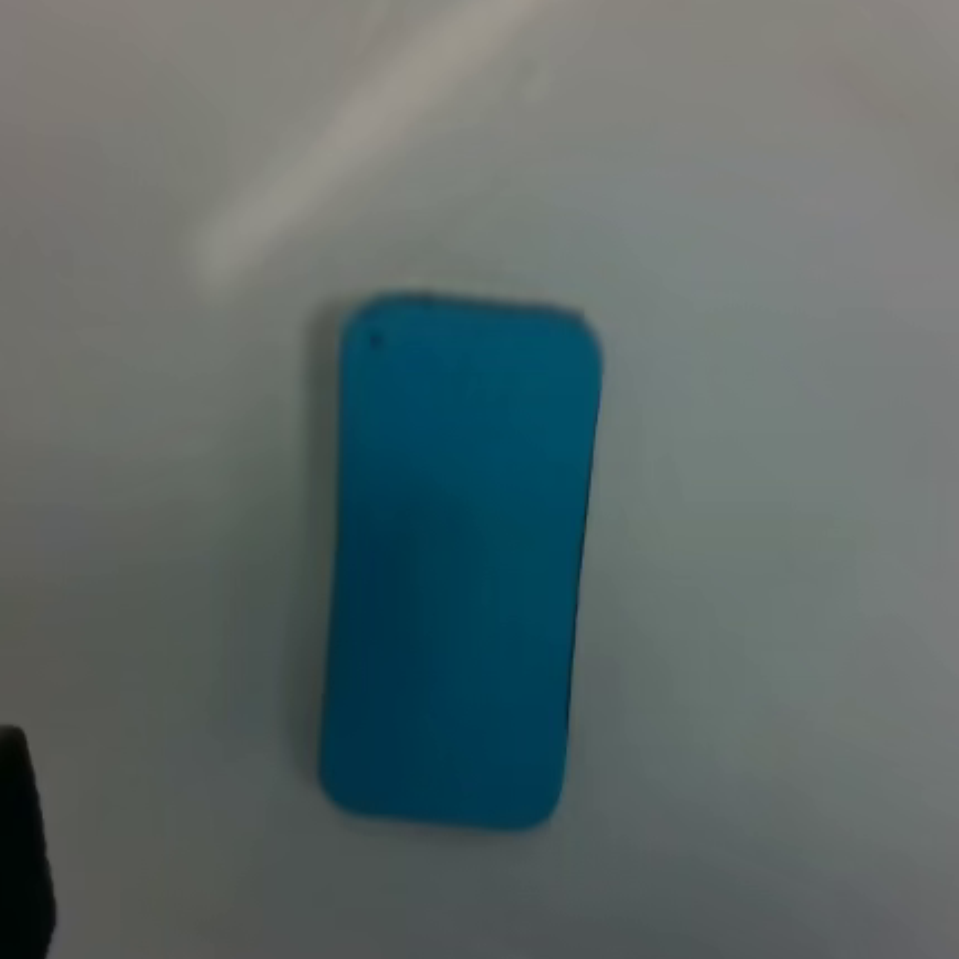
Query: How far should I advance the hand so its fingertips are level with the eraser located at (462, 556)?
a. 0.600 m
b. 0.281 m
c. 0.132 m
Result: c.
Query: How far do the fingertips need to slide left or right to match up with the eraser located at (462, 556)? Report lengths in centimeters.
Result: 1.9 cm left
